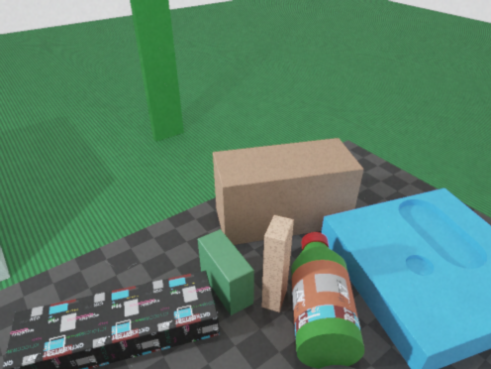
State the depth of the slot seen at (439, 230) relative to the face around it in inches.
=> 0.4
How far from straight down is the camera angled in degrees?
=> 53
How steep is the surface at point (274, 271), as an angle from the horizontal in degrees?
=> 90
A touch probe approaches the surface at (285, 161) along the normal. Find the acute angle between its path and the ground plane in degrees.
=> 90
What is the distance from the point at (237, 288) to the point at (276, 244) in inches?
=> 2.7
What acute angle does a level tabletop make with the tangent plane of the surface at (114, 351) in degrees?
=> 90
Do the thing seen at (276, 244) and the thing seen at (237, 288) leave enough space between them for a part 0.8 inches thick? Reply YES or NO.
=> NO.
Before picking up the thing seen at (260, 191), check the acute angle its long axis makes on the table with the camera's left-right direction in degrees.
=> 12
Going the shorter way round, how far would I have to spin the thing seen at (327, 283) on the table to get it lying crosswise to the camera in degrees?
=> 88
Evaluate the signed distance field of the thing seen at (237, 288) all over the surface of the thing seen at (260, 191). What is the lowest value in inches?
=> 1.0
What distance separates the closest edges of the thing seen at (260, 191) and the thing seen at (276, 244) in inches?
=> 2.7
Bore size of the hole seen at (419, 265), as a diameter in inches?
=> 1.1
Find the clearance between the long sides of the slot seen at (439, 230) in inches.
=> 2.2
